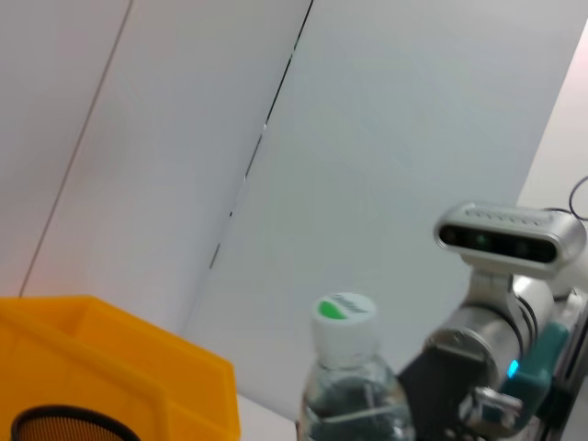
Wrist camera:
Question: How far into the scene is the spot at pixel (338, 266), counting from the camera, in millimeters?
Answer: 865 mm

Question: What depth would a depth sensor at the camera report for the spot at pixel (143, 279), in millimeters?
Answer: 727 mm

Question: What distance separates the spot at pixel (339, 39) from the camera, in millimeters?
Answer: 893 mm

